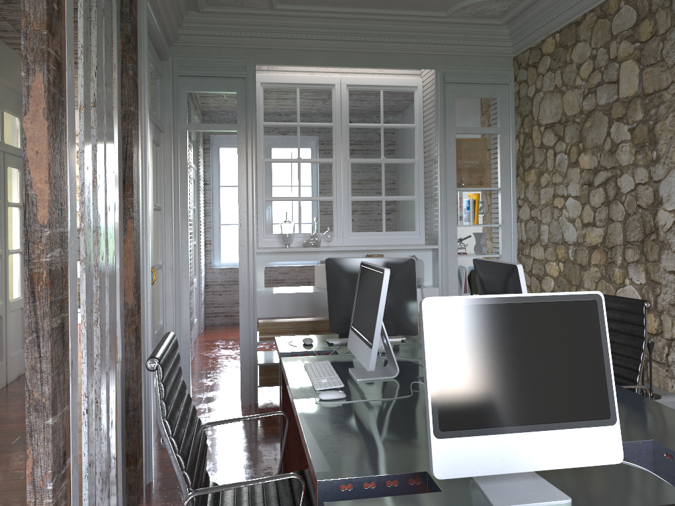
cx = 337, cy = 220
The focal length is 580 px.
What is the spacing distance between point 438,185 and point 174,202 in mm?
2108

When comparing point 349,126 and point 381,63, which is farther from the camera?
point 349,126

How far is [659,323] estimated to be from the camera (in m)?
3.25

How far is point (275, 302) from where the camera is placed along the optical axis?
459 cm

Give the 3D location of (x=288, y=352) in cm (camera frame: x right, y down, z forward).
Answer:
(-26, 69, 304)

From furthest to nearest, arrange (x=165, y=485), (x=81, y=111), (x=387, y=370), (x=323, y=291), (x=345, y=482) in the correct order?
(x=323, y=291) > (x=165, y=485) > (x=387, y=370) > (x=81, y=111) > (x=345, y=482)

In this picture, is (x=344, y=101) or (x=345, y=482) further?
(x=344, y=101)

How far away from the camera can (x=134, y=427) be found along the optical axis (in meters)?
2.87

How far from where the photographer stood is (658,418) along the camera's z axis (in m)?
1.94

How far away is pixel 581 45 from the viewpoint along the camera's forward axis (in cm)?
394

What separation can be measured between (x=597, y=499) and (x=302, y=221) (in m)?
3.77

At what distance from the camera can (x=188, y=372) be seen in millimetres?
4477

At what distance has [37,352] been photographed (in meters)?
1.61

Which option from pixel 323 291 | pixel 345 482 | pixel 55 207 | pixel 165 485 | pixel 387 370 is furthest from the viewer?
pixel 323 291

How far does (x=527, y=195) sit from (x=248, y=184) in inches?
88.0

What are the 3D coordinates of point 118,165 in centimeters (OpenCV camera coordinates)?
(-103, -26, 274)

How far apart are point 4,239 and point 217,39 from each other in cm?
269

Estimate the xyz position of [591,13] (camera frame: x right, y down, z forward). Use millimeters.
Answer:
(1665, -1357, 3825)

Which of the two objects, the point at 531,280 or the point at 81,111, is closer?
the point at 81,111

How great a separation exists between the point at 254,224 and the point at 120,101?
1847mm

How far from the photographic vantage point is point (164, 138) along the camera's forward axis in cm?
432

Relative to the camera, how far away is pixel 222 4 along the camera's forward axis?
13.9 ft

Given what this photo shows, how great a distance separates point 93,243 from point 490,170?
395 centimetres
